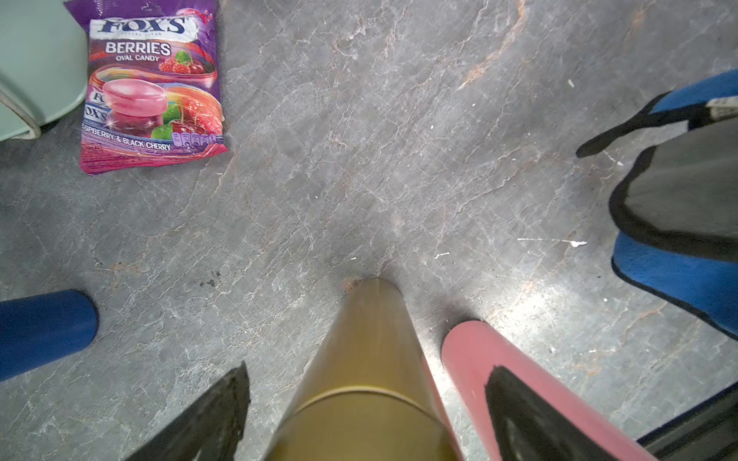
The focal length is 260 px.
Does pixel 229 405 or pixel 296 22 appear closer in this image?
pixel 229 405

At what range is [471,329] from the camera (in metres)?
0.244

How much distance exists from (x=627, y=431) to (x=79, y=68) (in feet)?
2.072

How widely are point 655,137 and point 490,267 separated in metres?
0.203

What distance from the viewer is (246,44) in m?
0.274

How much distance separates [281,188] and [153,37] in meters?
0.176

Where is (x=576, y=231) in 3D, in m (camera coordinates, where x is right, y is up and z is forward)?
(0.212, 0.002, 0.260)

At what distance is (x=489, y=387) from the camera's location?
0.090m

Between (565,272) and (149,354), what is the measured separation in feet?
1.466

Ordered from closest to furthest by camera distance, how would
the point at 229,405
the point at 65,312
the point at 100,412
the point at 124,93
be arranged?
the point at 229,405 < the point at 124,93 < the point at 65,312 < the point at 100,412

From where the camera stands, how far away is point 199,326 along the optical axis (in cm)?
27.8

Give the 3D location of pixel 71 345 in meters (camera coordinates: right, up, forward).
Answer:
(-0.301, -0.107, 0.262)

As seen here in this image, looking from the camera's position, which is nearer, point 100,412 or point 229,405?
point 229,405

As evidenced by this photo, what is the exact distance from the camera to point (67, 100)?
0.248 m

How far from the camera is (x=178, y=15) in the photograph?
259 mm

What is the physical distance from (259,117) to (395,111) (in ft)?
0.471

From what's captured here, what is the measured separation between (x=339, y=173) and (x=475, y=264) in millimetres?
166

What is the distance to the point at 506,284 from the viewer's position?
10.38 inches

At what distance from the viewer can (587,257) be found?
26.0 centimetres

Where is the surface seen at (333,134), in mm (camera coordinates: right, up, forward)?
(-35, 97, 271)

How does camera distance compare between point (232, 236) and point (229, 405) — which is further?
point (232, 236)

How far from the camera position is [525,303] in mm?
263

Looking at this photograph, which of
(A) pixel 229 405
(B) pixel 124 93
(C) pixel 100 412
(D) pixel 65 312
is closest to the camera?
(A) pixel 229 405
